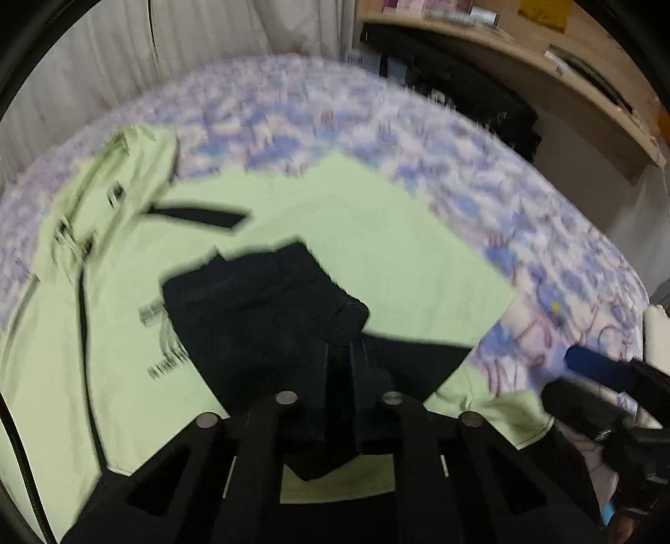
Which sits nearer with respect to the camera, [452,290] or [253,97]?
[452,290]

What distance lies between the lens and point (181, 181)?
0.865 feet

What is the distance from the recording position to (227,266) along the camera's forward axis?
0.187 metres

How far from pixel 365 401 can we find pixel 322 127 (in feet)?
1.281

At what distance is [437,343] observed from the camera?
161 mm

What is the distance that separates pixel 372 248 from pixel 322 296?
6.3 cm

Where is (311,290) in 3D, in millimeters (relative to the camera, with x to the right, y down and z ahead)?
(-15, 4, 173)

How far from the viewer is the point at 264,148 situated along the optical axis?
1.014 feet

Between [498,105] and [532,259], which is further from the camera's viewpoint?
[498,105]

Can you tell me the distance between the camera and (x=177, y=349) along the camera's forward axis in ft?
0.515

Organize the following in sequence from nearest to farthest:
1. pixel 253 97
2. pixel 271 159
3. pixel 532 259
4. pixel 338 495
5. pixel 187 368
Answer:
pixel 338 495 → pixel 187 368 → pixel 532 259 → pixel 271 159 → pixel 253 97

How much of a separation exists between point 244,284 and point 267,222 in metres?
0.072

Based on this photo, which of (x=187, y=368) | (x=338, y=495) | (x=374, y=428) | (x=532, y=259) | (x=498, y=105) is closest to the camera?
(x=374, y=428)

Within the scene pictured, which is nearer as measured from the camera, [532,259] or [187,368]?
[187,368]

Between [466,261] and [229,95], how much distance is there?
59.1cm

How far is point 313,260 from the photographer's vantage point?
0.189 m

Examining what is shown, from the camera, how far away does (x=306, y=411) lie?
7.4cm

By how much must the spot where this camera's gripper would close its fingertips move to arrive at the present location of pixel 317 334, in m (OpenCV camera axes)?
(-0.009, -0.004, 0.023)

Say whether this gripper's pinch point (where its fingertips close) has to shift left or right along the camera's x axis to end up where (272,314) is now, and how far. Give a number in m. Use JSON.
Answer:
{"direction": "left", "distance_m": 0.039}

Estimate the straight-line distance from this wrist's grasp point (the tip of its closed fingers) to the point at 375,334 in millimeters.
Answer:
43

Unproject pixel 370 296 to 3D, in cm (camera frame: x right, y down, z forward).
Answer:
(2.6, 0.9, 17.8)

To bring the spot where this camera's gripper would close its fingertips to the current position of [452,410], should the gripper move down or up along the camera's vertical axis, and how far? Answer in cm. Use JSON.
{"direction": "down", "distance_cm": 4.2}

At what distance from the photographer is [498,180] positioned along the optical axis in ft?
0.979

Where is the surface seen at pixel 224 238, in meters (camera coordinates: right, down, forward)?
(-0.096, -0.040, 0.211)

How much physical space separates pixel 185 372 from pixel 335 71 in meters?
0.780

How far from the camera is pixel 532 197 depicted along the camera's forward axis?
287 mm

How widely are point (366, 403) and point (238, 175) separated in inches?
11.18
